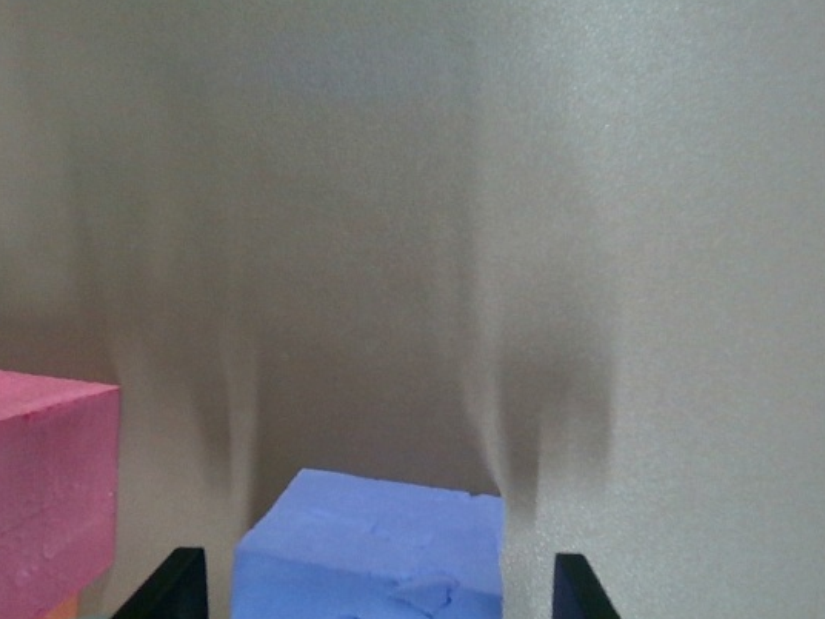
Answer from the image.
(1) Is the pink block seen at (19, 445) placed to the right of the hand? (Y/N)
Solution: N
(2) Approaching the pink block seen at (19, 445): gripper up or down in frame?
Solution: up
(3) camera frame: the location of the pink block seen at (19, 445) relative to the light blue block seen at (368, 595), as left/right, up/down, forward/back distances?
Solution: 8.6 centimetres to the left, 2.7 centimetres up and 2.3 centimetres forward
